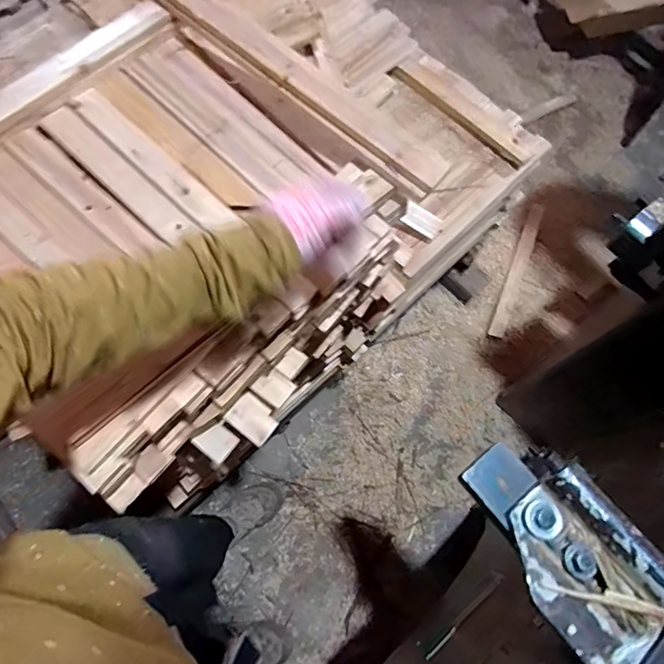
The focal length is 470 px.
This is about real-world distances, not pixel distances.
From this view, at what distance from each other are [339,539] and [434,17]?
6.057 feet

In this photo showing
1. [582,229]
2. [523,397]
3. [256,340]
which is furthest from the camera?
[582,229]

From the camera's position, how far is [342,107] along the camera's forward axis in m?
0.575

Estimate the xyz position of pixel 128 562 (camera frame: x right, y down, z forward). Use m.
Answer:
(-0.199, 0.225, 0.458)

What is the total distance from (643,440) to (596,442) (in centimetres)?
10.2

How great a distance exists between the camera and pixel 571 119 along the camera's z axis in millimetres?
1698

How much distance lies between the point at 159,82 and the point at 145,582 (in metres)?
0.599

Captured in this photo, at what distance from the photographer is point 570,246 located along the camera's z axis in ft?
4.784

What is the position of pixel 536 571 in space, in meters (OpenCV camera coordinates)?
(0.179, 0.209, 0.411)

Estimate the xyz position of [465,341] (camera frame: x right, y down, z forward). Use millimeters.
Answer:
(389, 28, 1370)

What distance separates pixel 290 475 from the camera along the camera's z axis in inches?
48.51

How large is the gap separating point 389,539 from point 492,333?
63.7cm

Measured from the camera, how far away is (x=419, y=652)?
2.190 feet

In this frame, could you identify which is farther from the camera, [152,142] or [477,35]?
[477,35]

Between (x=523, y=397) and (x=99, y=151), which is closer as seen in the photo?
(x=99, y=151)

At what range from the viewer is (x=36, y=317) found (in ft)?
1.034

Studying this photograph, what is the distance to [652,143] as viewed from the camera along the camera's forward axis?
159.1 cm

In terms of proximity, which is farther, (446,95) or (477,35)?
(477,35)

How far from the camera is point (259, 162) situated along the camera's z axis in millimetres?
611

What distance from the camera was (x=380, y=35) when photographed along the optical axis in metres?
1.039

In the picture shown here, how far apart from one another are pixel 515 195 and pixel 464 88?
27.1 cm

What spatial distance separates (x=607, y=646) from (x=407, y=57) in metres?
1.087

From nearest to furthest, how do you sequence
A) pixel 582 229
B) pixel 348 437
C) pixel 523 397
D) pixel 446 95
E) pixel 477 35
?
pixel 446 95, pixel 523 397, pixel 348 437, pixel 582 229, pixel 477 35
